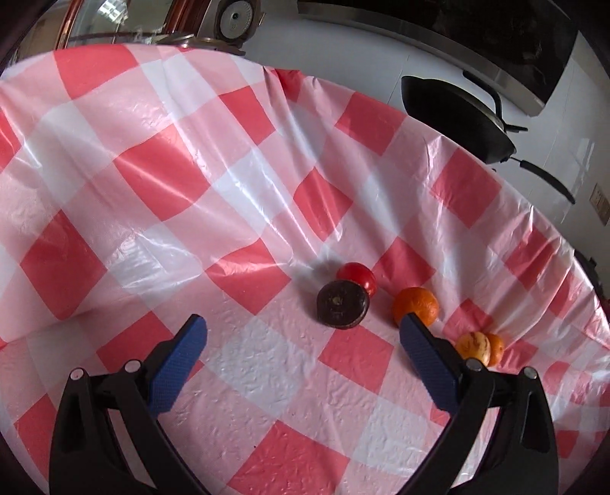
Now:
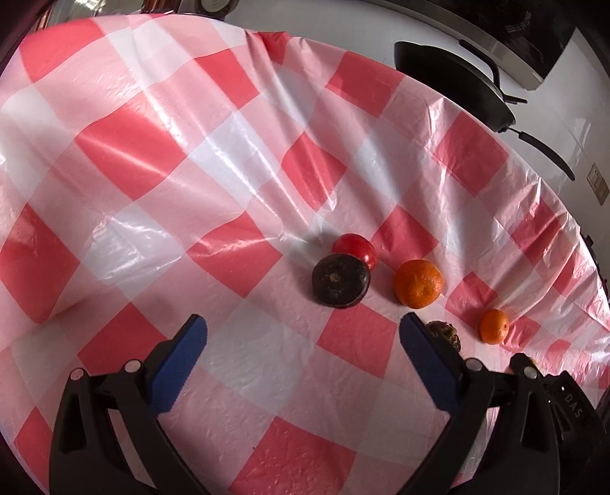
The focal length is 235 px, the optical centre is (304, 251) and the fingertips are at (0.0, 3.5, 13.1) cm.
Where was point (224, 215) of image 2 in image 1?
[241, 240]
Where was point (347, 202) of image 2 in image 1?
[352, 233]
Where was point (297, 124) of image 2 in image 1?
[308, 160]
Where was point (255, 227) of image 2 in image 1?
[268, 253]
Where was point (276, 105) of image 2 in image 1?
[290, 142]
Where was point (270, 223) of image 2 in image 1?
[281, 250]
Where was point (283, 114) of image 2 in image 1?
[296, 150]
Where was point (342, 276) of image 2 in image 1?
[343, 299]
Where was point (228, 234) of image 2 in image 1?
[243, 258]
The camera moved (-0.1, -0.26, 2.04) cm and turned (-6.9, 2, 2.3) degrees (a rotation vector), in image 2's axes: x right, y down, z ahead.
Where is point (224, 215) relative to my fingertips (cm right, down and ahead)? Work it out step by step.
In image 1: (241, 240)
Lens distortion: small
With the camera's turn undone = (241, 240) rotated by (6.9, -2, -2.3) degrees = (230, 214)
Disparity in x = 230 - 224 = 6 px, too small to triangulate
Depth: about 15.8 cm
Right of the camera: about -5.6 cm
Down from the camera: about -2.5 cm
Offset = (right, down, depth) - fingertips = (-5.6, -2.5, 15.8) - (0.0, 3.5, 13.1) = (-5.6, -6.0, 2.7) cm
Between the fingers? no
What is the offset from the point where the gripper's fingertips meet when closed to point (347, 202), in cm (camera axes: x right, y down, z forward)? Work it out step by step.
In image 1: (352, 233)
Lens distortion: small
With the camera's turn undone = (352, 233) rotated by (6.9, -2, -2.3) degrees = (343, 203)
Disparity in x = 343 - 347 = -4 px, too small to triangulate
Depth: about 21.5 cm
Right of the camera = (x - centre x) * depth / focal length = (347 - 304) * 21.5 / 235 = 3.9 cm
Down from the camera = (y - centre y) * depth / focal length = (202 - 251) * 21.5 / 235 = -4.5 cm
Offset = (right, down, depth) - fingertips = (3.9, -4.5, 21.5) - (0.0, 3.5, 13.1) = (3.9, -8.0, 8.4) cm
Between the fingers? no
